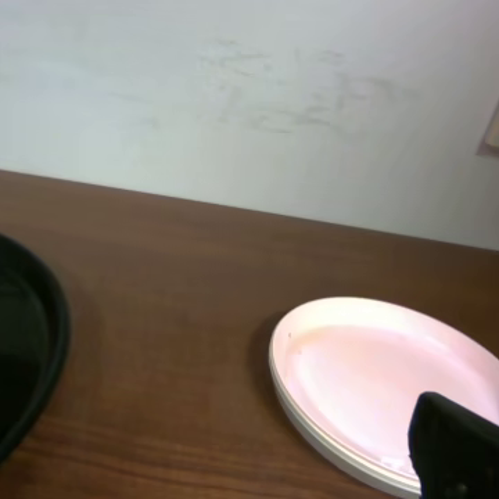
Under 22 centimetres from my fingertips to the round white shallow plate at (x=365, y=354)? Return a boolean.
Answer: False
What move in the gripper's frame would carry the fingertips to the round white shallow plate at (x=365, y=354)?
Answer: 14.7 centimetres to the right, 17.2 centimetres down, 24.2 centimetres forward
